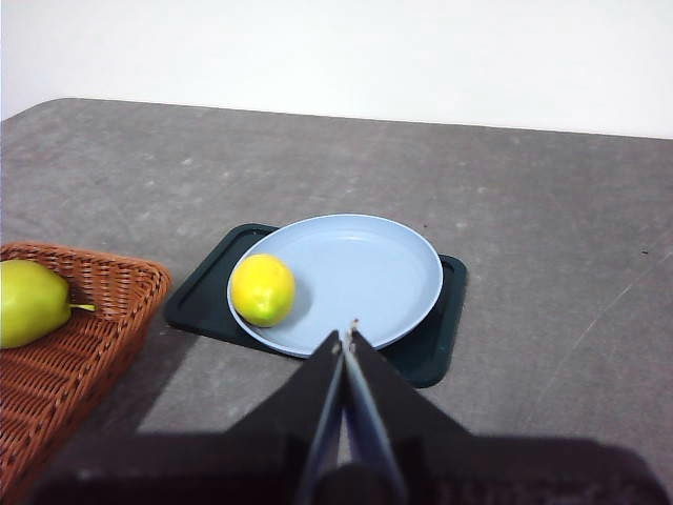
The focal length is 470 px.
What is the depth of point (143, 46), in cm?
83.0
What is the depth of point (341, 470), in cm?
8.9
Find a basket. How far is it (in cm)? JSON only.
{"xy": [85, 344], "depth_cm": 41.6}
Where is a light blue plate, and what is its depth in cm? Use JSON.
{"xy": [365, 268], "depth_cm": 47.5}
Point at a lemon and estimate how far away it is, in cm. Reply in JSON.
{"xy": [263, 283], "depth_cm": 39.6}
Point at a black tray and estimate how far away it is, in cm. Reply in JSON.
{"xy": [197, 309], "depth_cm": 45.2}
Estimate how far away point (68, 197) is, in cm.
63.6
